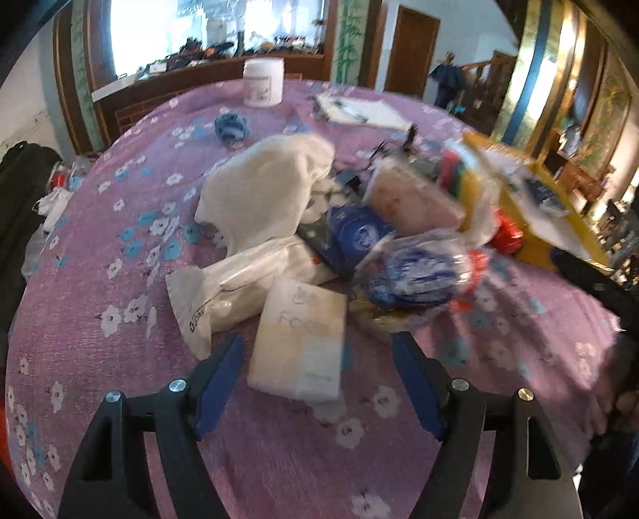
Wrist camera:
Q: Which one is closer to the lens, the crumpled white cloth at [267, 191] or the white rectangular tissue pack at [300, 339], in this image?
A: the white rectangular tissue pack
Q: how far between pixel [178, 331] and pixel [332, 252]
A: 119 mm
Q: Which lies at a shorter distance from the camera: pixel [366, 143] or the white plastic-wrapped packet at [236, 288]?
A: the white plastic-wrapped packet at [236, 288]
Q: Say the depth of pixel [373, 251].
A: 170 mm
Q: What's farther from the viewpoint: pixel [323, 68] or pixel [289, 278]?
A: pixel [323, 68]
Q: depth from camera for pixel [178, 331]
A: 142 mm
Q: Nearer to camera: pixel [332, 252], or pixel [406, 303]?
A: pixel [406, 303]
